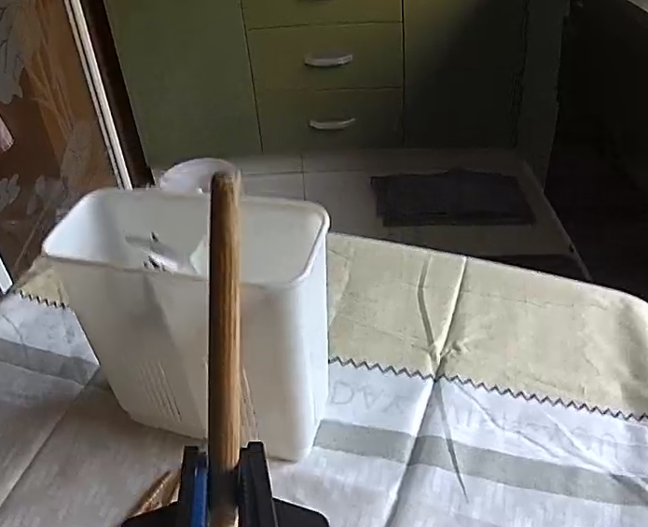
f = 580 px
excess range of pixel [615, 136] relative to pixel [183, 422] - 83 centimeters
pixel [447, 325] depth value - 43 centimeters
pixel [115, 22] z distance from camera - 152 centimeters
